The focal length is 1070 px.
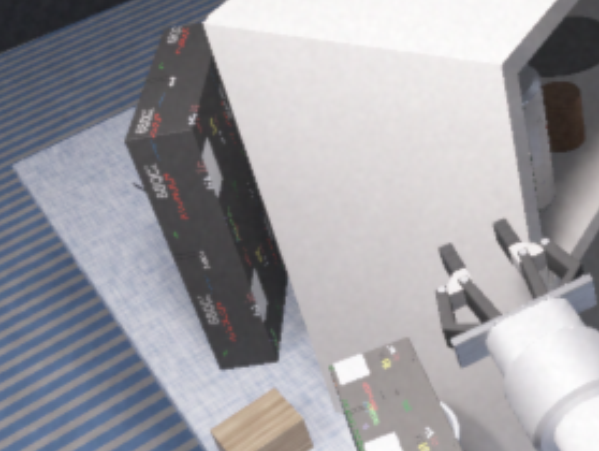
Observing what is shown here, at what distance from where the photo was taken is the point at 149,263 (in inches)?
49.15

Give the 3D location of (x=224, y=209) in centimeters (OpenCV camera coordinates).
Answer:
(-6.6, -1.5, 96.0)

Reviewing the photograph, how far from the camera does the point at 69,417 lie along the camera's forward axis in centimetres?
202.5

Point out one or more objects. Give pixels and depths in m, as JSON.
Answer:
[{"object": "coaster", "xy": [574, 48], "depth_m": 0.973}]

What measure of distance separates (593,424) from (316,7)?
0.345 m

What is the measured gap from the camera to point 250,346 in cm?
105.7

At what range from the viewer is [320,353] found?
948 mm

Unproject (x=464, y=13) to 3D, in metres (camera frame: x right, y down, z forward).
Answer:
(0.106, -0.136, 0.677)

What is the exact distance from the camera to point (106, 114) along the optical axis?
113.27 inches

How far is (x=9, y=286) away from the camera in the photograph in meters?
2.386

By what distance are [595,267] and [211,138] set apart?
1.291ft

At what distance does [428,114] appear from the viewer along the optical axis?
2.235 ft

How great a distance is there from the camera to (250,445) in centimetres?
94.2
